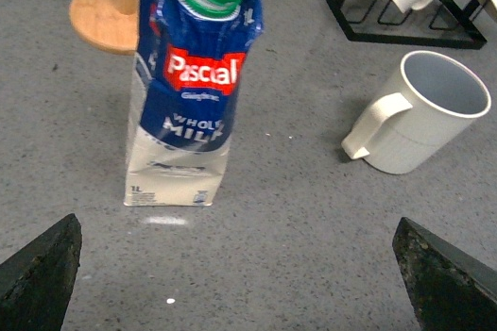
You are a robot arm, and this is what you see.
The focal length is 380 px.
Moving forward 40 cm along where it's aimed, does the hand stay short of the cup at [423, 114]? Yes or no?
No.
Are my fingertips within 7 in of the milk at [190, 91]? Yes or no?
Yes.
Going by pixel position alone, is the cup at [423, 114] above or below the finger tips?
Above.
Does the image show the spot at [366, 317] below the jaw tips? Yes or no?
Yes.
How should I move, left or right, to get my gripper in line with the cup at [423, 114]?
right
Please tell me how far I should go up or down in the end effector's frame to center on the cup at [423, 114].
Down: 5.4 cm.
